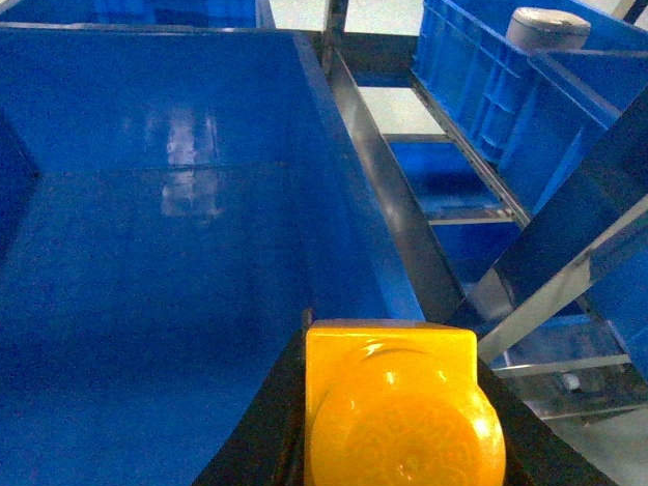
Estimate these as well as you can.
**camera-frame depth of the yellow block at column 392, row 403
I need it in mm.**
60 millimetres

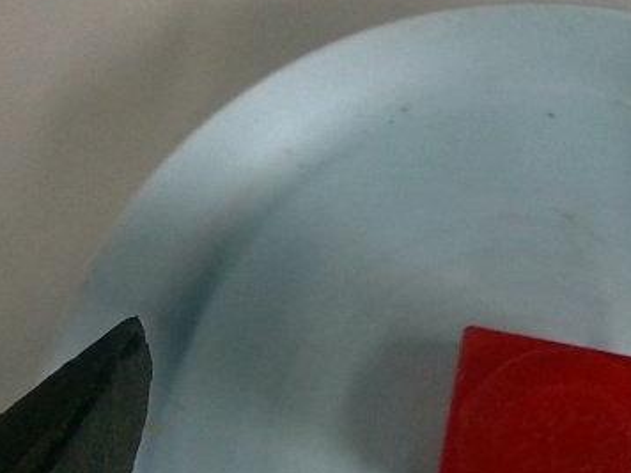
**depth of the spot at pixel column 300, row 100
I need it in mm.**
153 millimetres

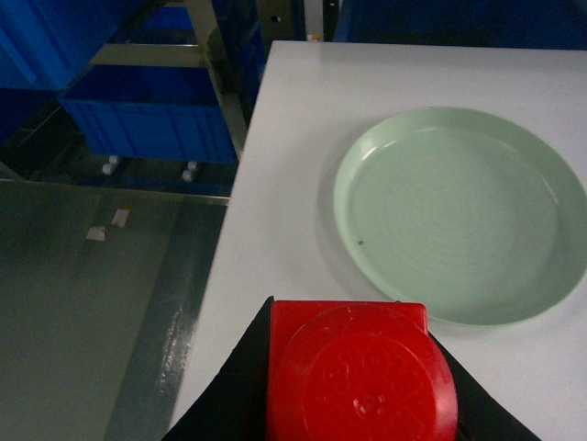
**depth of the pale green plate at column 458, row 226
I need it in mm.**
276 millimetres

